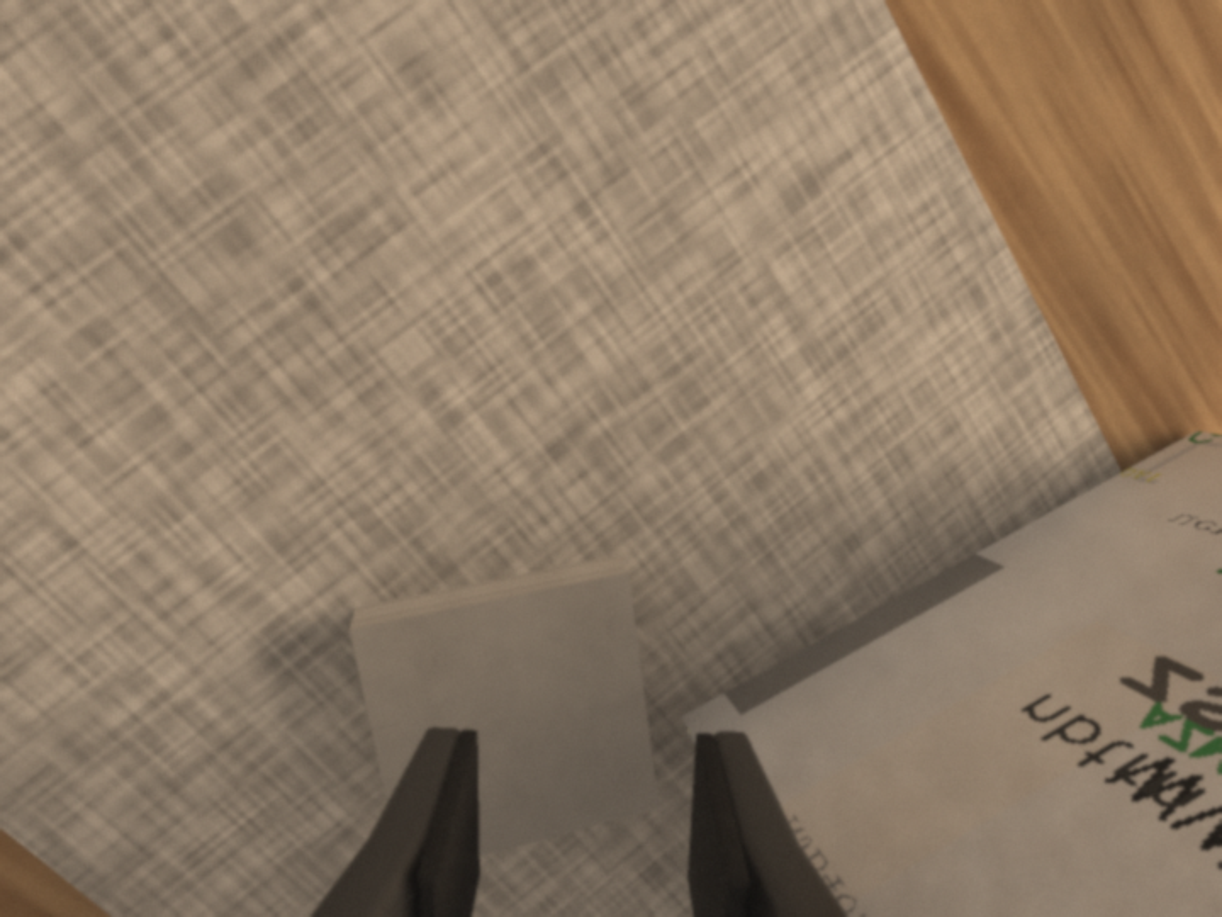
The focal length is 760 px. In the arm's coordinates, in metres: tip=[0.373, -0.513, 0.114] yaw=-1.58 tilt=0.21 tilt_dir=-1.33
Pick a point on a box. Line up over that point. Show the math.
Box: pixel (1020, 719)
Going straight down, the gripper lands at: (548, 686)
Gap right in the picture: about 0.067 m
Gap up in the picture: about 0.006 m (measured parallel to the ground, though from here the point appears below the landing spot)
Picture right, in the arm's axes = (cos(yaw), sin(yaw)) = (cos(-1.58), sin(-1.58)) = (-0.009, -1.000)
Picture up, in the arm's axes = (-sin(yaw), cos(yaw)) = (1.000, -0.009)
Move = gap right * picture right + gap up * picture up = 0.067 * (-0.009, -1.000) + 0.006 * (1.000, -0.009) = (0.005, -0.067) m
Goal = tip + move = (0.373, -0.513) + (0.005, -0.067) = (0.378, -0.580) m
Distance to move = sqrt(0.005^2 + (-0.067)^2) = 0.067 m
Lined up before moving (within 0.02 m)? 0.067 >= 0.02, so no
